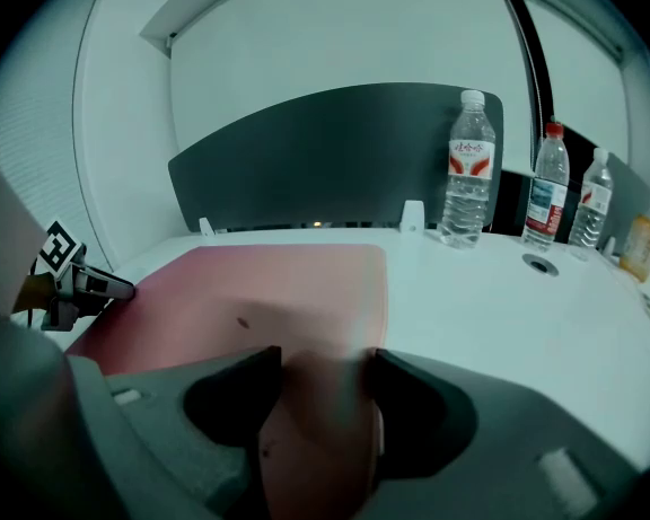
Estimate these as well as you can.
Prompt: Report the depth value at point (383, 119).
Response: ~0.216 meters

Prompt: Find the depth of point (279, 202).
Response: ~0.345 meters

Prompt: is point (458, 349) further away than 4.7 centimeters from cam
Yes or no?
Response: yes

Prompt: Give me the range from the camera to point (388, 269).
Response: ~0.201 meters

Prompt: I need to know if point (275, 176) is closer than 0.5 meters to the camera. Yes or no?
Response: yes

